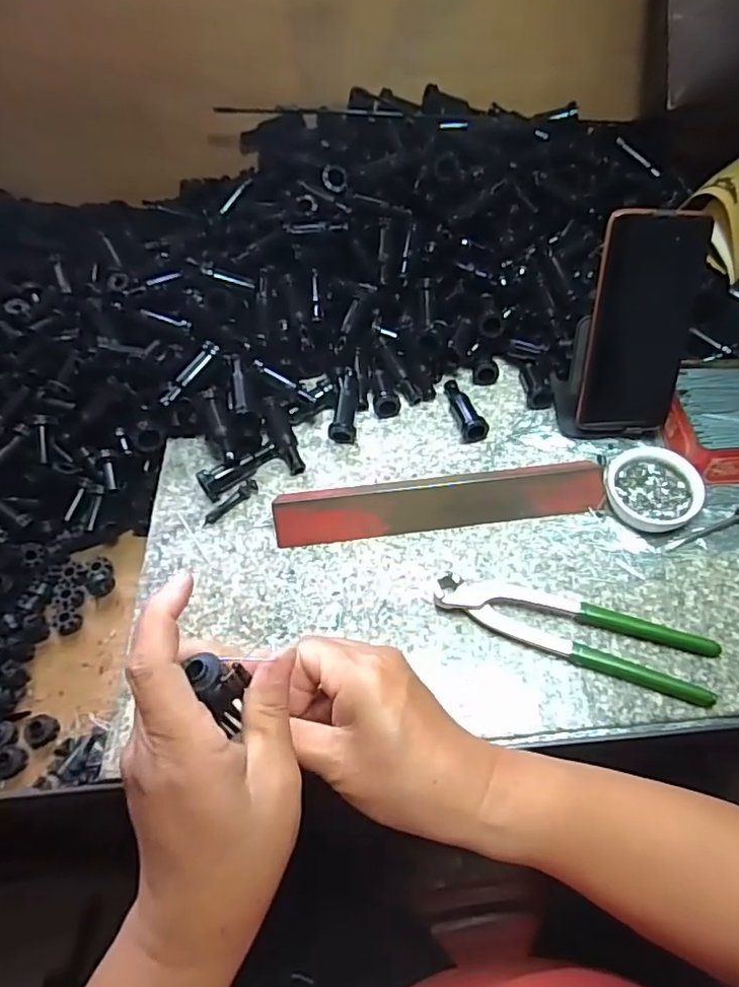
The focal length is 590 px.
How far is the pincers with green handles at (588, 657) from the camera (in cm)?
41.4
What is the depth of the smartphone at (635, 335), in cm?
45.8
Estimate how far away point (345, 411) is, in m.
0.503
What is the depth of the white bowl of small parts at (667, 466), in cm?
46.9
